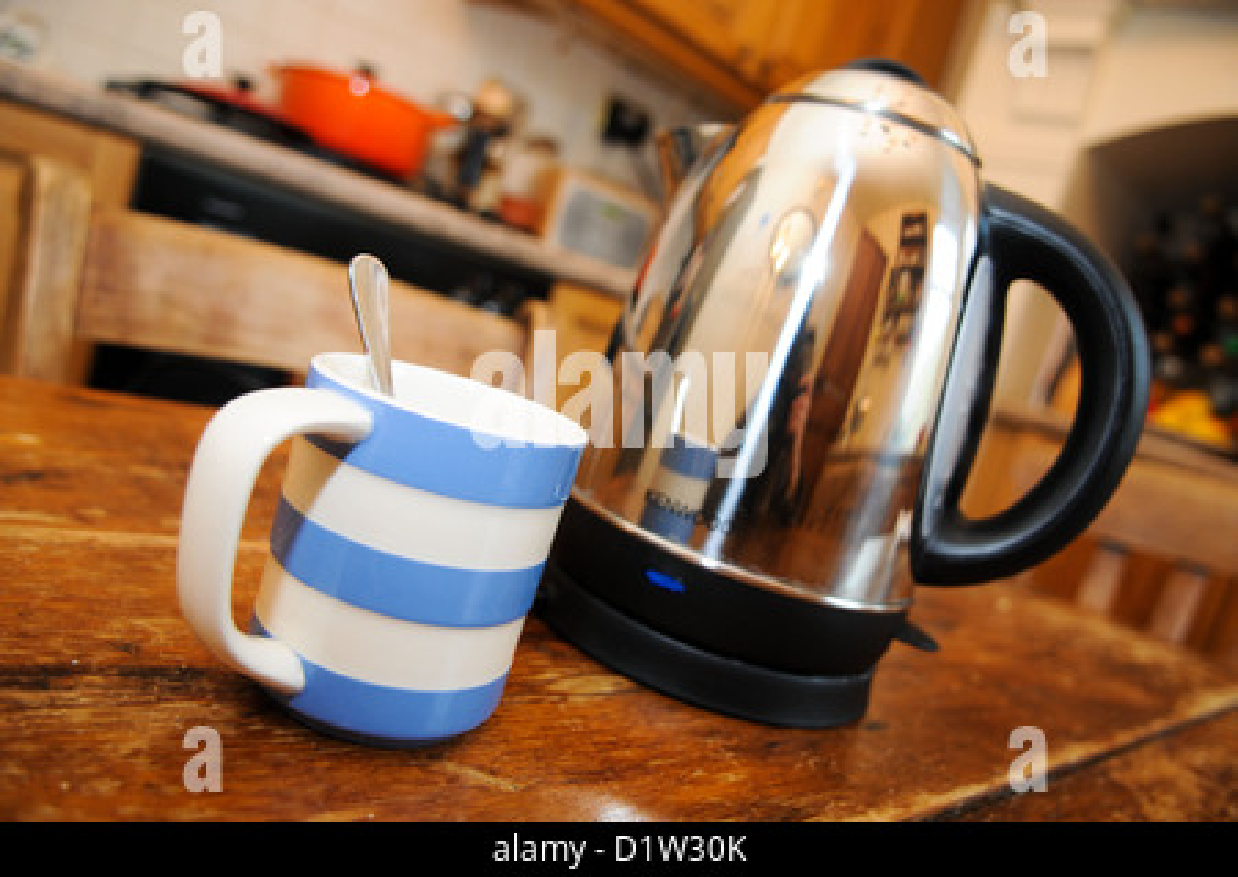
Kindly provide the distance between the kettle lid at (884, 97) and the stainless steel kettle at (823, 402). Approximately 5.1 inches.
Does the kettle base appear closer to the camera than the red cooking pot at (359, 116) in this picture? Yep.
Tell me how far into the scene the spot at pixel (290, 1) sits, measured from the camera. About 66.6 inches from the camera.
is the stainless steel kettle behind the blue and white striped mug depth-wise Yep.
